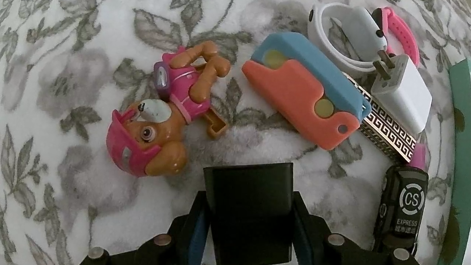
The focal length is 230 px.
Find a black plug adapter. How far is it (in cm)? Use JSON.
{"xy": [250, 210], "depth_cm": 9.8}
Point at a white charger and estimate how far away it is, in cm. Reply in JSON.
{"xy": [400, 92], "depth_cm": 11.4}
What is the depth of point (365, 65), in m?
0.130
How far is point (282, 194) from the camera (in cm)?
9.9
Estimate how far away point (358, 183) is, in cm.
13.5
